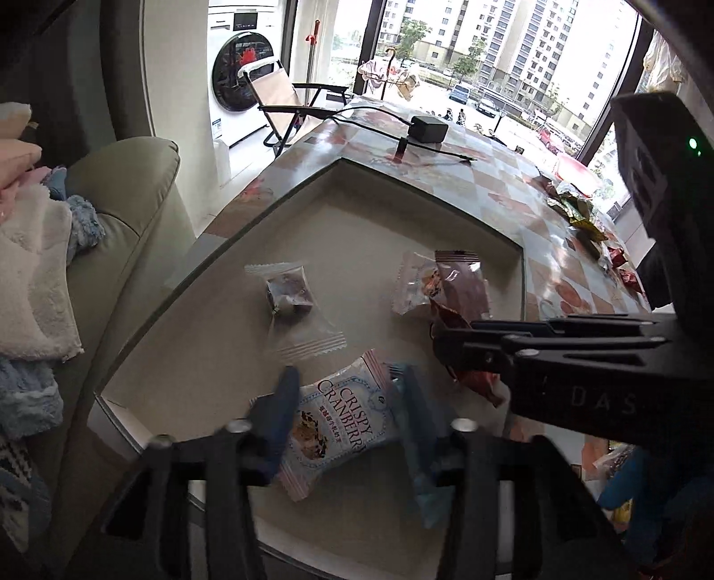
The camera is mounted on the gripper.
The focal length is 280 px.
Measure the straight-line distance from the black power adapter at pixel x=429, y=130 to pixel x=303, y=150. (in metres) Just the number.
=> 0.227
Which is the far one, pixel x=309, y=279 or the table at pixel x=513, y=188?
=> table at pixel x=513, y=188
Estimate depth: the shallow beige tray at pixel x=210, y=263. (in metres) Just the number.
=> 0.155
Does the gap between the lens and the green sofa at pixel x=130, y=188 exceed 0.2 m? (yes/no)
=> Yes
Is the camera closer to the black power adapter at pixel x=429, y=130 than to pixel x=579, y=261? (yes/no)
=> No
